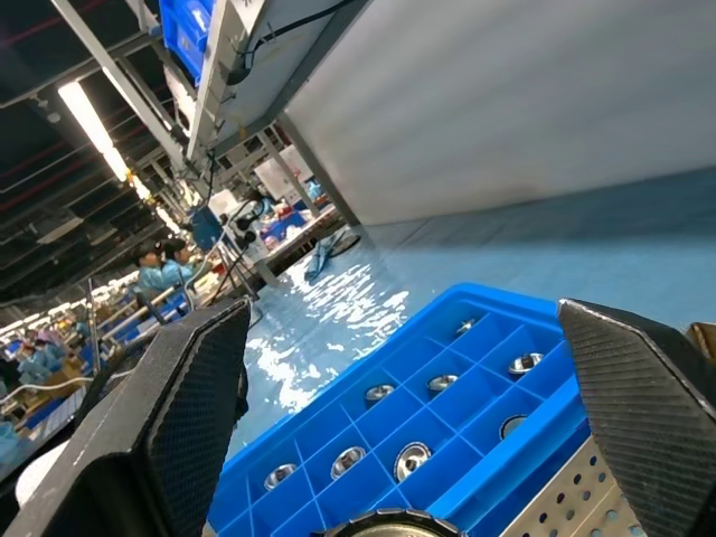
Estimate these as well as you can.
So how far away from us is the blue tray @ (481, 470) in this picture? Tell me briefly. Seen from the camera, the blue tray @ (481, 470) lies at a depth of 23.4 centimetres.
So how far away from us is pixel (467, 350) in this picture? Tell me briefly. Seen from the camera, pixel (467, 350) lies at a depth of 39.1 centimetres.
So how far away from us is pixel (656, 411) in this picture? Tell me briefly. Seen from the camera, pixel (656, 411) lies at a depth of 7.1 centimetres.
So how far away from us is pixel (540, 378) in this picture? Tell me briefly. Seen from the camera, pixel (540, 378) lies at a depth of 30.3 centimetres.
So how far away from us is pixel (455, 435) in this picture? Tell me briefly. Seen from the camera, pixel (455, 435) lies at a depth of 29.0 centimetres.
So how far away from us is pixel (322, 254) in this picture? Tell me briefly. Seen from the camera, pixel (322, 254) lies at a depth of 119.9 centimetres.
